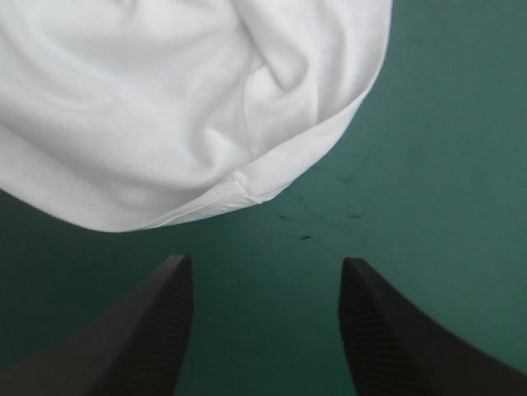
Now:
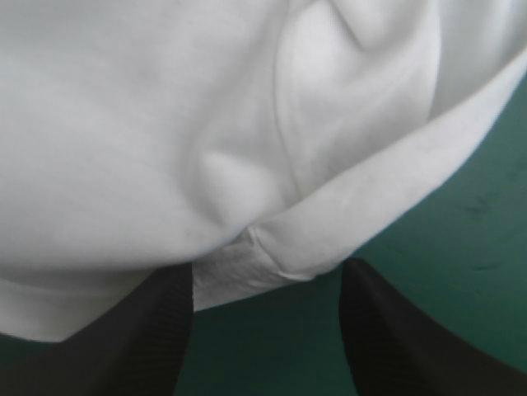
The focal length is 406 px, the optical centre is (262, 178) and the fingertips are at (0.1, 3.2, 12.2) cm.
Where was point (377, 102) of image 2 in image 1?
[290, 111]
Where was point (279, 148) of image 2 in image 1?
[244, 129]
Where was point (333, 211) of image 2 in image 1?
[277, 162]
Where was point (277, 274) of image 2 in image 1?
[246, 197]
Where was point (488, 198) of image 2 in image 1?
[352, 174]
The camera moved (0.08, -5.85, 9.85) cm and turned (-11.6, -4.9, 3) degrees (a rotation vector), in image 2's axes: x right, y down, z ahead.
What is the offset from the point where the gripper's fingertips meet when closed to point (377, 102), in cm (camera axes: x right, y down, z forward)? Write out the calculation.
Same point in image 1: (290, 111)
Lens distortion: small
With the camera's turn undone = (290, 111) rotated by (11.6, 4.9, -3) degrees = (322, 19)
Parallax in y = 19 − 102 = -83 px
Pixels from centre = 19 − 178 = -159 px
Depth = (focal length × move down − pixels from centre × move ahead) / parallax = (406 × (-5.85) − (-159) × 9.85) / (-83) = (-2375.1 − (-1566.15)) / (-83) = -808.95 / (-83) = 9.7 cm
Right of the camera = (x − centre x) × depth / focal length = (377 − 262) × 9.7 / 406 = 2.7 cm
Down from the camera = (y − centre y) × depth / focal length = (102 − 178) × 9.7 / 406 = -1.8 cm
Offset = (right, down, depth) − fingertips = (2.7, -1.8, 9.7) − (0.1, 3.2, 12.2) = (2.6, -5.0, -2.5) cm
Would closing now pinch that exact spot? no
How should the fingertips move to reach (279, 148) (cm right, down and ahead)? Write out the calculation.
Same point in image 1: (244, 129)
Lens distortion: small
With the camera's turn undone = (244, 129) rotated by (11.6, 4.9, -3) degrees = (274, 42)
Parallax in y = 42 − 148 = -106 px
Pixels from centre = 42 − 178 = -136 px
Depth = (focal length × move down − pixels from centre × move ahead) / parallax = (406 × (-5.85) − (-136) × 9.85) / (-106) = (-2375.1 − (-1339.6)) / (-106) = -1035.5 / (-106) = 9.8 cm
Right of the camera = (x − centre x) × depth / focal length = (279 − 262) × 9.8 / 406 = 0.4 cm
Down from the camera = (y − centre y) × depth / focal length = (148 − 178) × 9.8 / 406 = -0.7 cm
Offset = (right, down, depth) − fingertips = (0.4, -0.7, 9.8) − (0.1, 3.2, 12.2) = (0.3, -3.9, -2.4) cm
Would closing now pinch that exact spot? no
